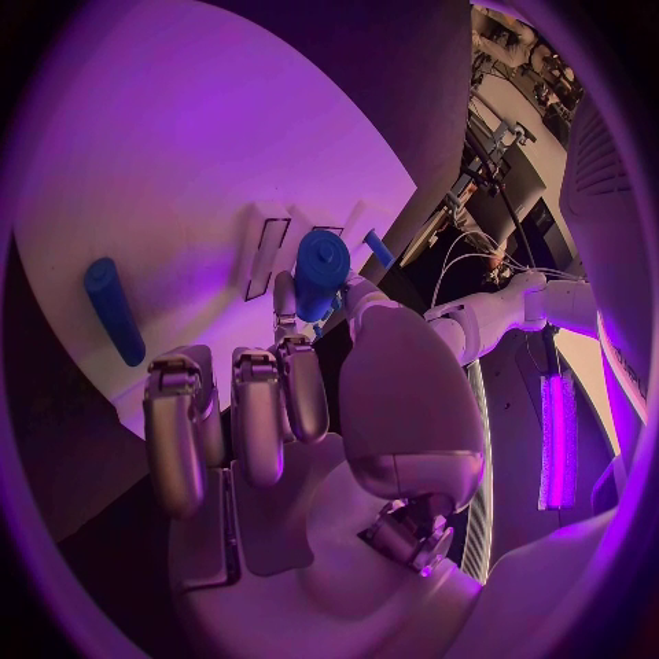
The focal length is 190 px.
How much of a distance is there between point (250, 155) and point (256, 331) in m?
0.150

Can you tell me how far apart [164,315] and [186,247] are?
0.124 ft

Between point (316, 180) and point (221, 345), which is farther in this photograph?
point (221, 345)

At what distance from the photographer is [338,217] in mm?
157

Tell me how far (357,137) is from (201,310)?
14.2 centimetres

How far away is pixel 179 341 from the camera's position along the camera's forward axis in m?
0.107

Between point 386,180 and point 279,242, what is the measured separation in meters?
0.139

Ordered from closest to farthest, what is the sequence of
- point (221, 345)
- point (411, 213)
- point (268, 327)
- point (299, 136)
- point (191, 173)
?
point (191, 173)
point (299, 136)
point (221, 345)
point (268, 327)
point (411, 213)

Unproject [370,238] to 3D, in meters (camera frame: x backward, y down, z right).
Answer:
(-0.214, -0.090, 0.056)

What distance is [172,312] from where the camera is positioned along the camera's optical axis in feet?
0.289

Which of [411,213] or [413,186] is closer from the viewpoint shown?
[413,186]

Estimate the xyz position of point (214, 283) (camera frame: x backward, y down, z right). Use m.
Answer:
(-0.104, -0.023, -0.069)

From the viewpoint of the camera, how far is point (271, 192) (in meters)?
0.089

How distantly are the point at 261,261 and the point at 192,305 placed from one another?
0.164ft

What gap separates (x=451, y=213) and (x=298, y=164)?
1437 mm

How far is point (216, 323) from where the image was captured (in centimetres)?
13.0

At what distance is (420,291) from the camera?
2.224m

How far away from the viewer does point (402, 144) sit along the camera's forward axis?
0.461ft

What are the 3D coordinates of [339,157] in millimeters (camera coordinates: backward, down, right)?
(-103, -92, 10)

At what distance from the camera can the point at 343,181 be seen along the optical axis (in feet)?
0.410

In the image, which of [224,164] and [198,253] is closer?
[224,164]

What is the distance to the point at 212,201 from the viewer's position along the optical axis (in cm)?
6.8

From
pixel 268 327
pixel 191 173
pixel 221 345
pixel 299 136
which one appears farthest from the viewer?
pixel 268 327
